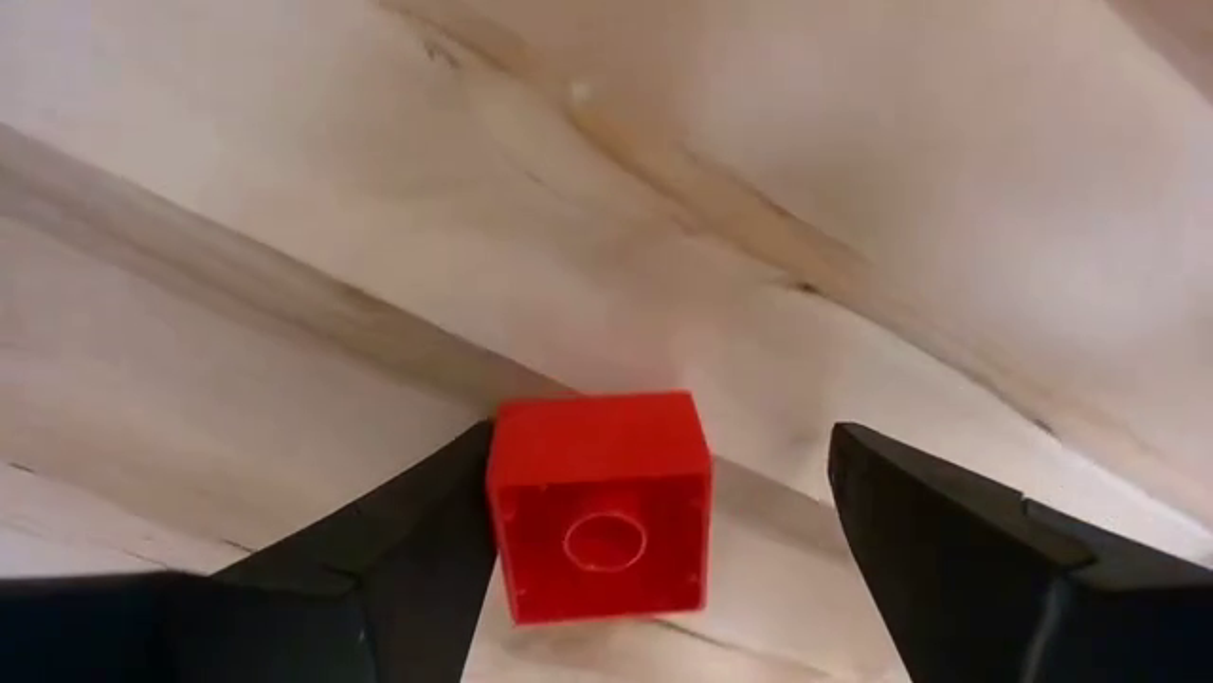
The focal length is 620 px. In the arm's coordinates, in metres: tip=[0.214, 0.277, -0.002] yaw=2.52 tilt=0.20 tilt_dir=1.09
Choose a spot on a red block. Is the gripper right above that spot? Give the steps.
Red block: at (599, 465)
Where the gripper would land: (677, 449)
Gap right in the image ~ -0.014 m
Gap up in the image ~ 0.009 m (measured in the arm's xy plane; from this camera angle, the point appears below the landing spot)
Image right, in the arm's axes = (cos(yaw), sin(yaw)) = (cos(2.52), sin(2.52)) = (-0.813, 0.582)
Image up, in the arm's axes = (-sin(yaw), cos(yaw)) = (-0.582, -0.813)
Move = gap right * image right + gap up * image up = -0.014 * (-0.813, 0.582) + 0.009 * (-0.582, -0.813) = (0.006, -0.015) m
New position = tip + move = (0.214, 0.277) + (0.006, -0.015) = (0.220, 0.262) m
Length of the move = sqrt(0.006**2 + (-0.015)**2) = 0.016 m
Lined up (within 0.02 m)? 0.016 < 0.02, so yes
